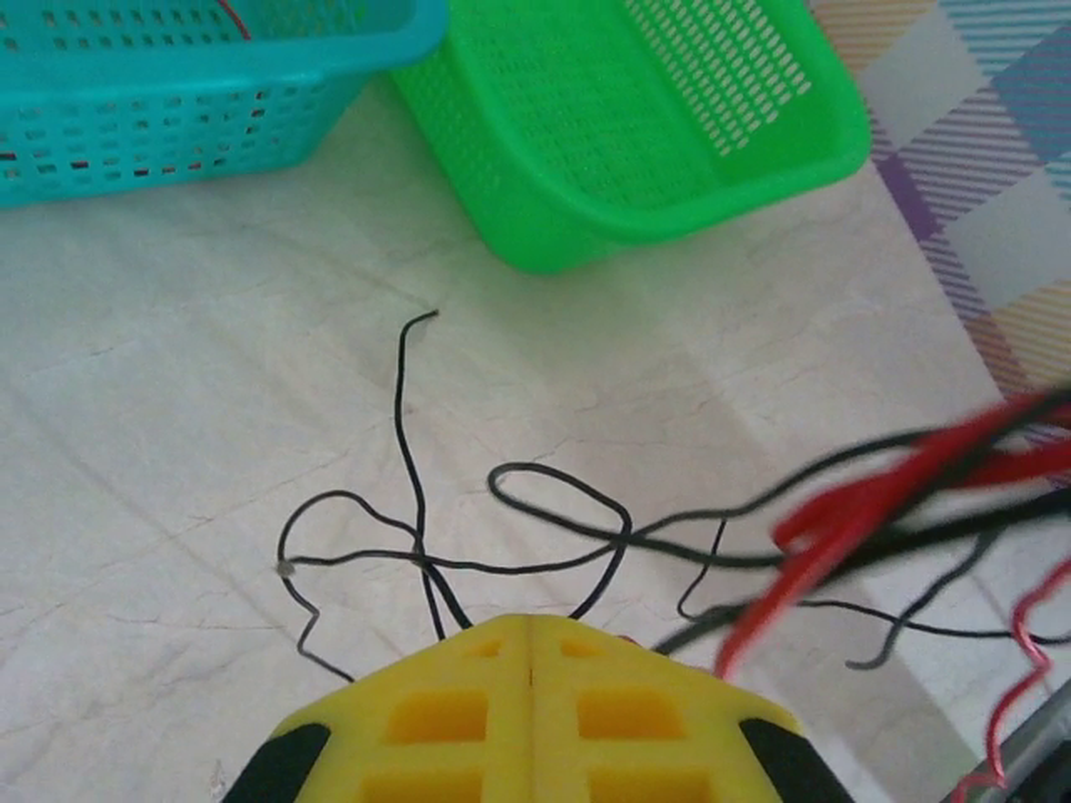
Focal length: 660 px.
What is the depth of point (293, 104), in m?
0.255
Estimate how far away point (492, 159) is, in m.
0.295
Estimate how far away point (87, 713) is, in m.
0.217
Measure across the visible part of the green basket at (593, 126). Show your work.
Real size ~ 25.1 cm
Edge pixels: (427, 136), (867, 136)
Size in pixels = 867 - 427 = 440 px
